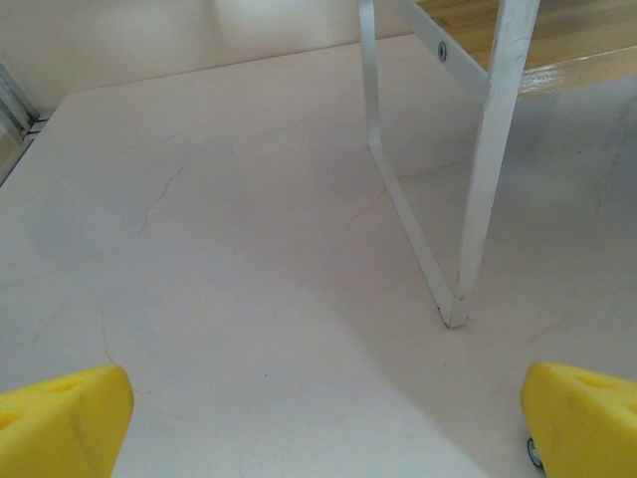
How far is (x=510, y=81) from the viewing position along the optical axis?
5.10 inches

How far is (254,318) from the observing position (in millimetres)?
268

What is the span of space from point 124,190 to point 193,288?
157 millimetres

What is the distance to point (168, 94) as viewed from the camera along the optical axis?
0.510 m

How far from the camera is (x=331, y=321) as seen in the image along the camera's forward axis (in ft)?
0.851

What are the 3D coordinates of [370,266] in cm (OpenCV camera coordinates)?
(3.7, 2.0, 28.4)

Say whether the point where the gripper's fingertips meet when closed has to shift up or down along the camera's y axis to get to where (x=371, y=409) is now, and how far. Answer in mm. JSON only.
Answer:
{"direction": "down", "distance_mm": 61}

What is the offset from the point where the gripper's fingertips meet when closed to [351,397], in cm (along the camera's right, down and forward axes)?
(1.7, 5.7, 13.1)

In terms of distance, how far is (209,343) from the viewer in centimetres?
26.0

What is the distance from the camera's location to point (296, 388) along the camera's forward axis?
233 mm

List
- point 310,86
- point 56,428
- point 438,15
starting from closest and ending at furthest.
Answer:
1. point 56,428
2. point 438,15
3. point 310,86

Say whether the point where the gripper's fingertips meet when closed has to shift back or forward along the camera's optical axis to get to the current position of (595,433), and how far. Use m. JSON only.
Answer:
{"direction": "back", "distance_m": 0.023}

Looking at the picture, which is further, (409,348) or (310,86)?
(310,86)

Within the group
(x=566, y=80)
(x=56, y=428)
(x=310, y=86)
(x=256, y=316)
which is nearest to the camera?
(x=56, y=428)

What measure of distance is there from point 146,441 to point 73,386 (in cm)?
17.5

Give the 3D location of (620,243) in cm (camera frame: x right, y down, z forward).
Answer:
(20.9, 0.3, 26.9)

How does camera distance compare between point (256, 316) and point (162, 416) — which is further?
point (256, 316)

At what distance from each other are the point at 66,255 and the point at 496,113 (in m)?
0.347

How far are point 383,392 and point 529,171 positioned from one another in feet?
0.741

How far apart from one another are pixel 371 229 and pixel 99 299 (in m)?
0.216

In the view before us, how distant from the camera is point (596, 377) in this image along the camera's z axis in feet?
0.265

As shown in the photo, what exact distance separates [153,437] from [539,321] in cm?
24.1

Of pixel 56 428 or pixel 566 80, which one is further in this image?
pixel 566 80

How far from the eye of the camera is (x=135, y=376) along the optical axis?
251 millimetres

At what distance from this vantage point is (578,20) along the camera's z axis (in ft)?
0.490

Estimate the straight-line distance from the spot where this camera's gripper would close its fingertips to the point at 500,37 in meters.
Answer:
0.114

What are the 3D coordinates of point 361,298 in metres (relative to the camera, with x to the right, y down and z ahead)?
(0.029, 0.041, 0.268)
